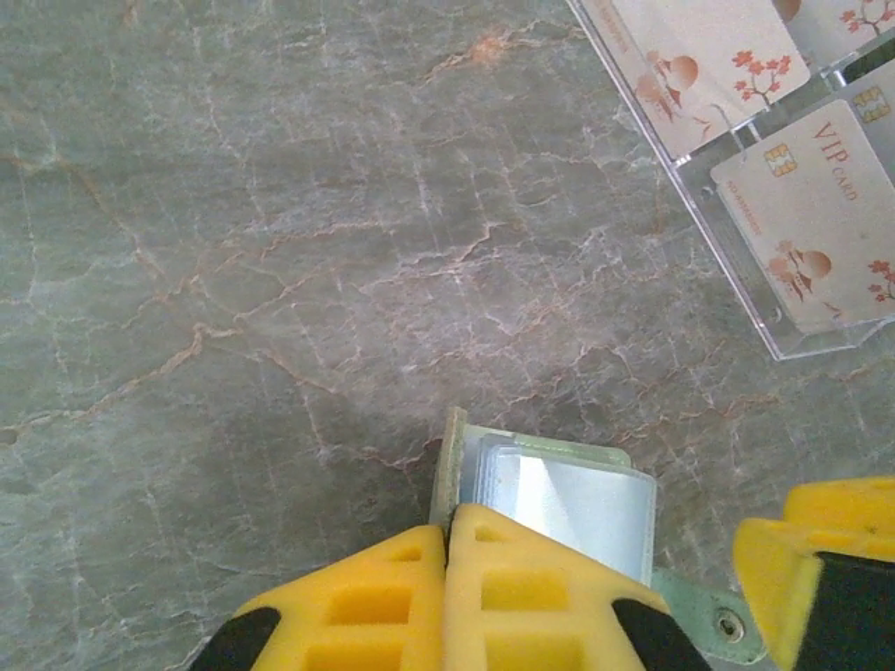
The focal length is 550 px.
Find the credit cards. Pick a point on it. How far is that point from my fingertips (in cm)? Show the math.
Where the fingertips would meet: at (447, 540), depth ≈ 9.4 cm
Credit cards: at (825, 210), depth ≈ 21.6 cm
Ahead = object depth - fingertip depth = 21.6 - 9.4 = 12.2 cm
Right of the fingertips ≈ 15.1 cm
Down from the fingertips ≈ -8.5 cm
Total distance = √(ahead² + right² + down²) = √(12.2² + 15.1² + (-8.5)²) = 21.2 cm
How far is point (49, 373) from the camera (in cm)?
15.5
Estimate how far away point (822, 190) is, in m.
0.21
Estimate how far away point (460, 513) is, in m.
0.09
